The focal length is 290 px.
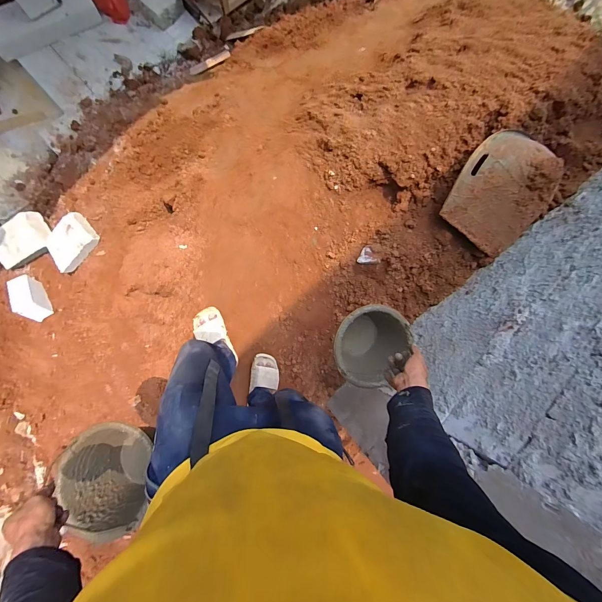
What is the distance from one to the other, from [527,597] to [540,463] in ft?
1.549

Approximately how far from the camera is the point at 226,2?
188.9cm

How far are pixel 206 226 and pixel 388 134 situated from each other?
2.808 feet

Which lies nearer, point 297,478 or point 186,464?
point 297,478

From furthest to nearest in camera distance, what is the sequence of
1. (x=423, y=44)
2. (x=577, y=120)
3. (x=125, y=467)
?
(x=423, y=44) → (x=577, y=120) → (x=125, y=467)

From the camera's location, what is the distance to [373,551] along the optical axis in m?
0.205

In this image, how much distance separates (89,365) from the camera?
65.38 inches

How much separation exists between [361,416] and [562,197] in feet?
4.049

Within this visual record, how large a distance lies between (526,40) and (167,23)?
2.041 m

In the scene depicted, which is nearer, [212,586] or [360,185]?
[212,586]

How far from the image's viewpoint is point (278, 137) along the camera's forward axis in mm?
1424

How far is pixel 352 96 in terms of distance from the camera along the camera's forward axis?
4.829ft

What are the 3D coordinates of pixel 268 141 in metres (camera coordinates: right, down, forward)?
(-0.161, -0.776, 1.393)

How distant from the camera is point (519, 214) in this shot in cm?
114.2

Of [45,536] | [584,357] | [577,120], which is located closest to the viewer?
[45,536]

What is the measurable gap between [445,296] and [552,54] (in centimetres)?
105.7

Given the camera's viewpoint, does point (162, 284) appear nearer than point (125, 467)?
No

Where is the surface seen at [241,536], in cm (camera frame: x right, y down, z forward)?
(-4.5, 17.6, 22.5)

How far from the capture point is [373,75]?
147.2cm

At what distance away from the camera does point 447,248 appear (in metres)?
1.279

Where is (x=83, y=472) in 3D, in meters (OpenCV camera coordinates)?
(-0.565, 0.441, 0.761)

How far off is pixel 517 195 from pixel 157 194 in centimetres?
153.6

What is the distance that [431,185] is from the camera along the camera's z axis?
1208 millimetres
